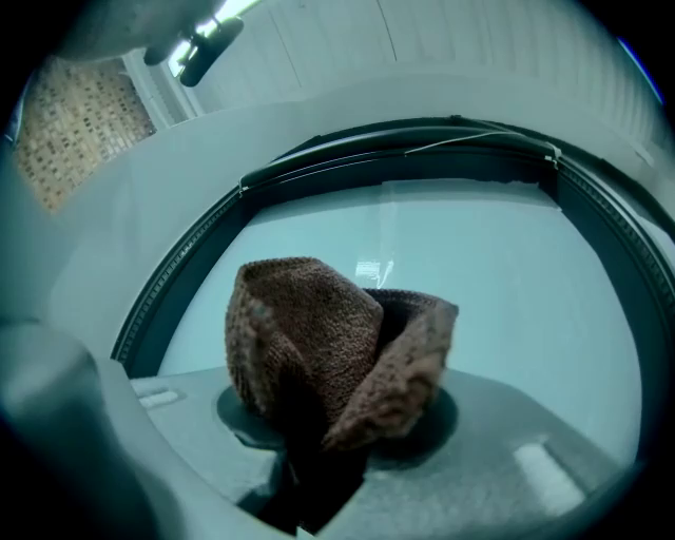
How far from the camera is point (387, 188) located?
33.4cm

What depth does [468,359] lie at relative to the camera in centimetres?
10.4

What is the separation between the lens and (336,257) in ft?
0.768

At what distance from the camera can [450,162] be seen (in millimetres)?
260

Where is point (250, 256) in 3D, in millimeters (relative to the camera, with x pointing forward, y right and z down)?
(315, -186, -26)

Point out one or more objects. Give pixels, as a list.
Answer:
- brown looped terry cloth [317,339]

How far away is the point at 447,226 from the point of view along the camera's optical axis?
0.688ft

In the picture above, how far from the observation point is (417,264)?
0.607 ft

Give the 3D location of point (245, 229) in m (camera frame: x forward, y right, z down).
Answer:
(0.423, -0.271, -0.116)

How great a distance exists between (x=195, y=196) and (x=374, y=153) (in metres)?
0.501

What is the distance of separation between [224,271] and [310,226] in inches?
8.67

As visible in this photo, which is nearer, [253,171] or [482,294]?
[482,294]

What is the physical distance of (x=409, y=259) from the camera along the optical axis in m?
0.192

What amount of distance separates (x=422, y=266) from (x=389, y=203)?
167mm

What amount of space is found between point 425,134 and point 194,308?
597 millimetres

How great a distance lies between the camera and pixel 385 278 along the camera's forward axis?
185 mm

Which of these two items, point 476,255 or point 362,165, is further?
point 362,165

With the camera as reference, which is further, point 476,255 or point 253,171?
point 253,171
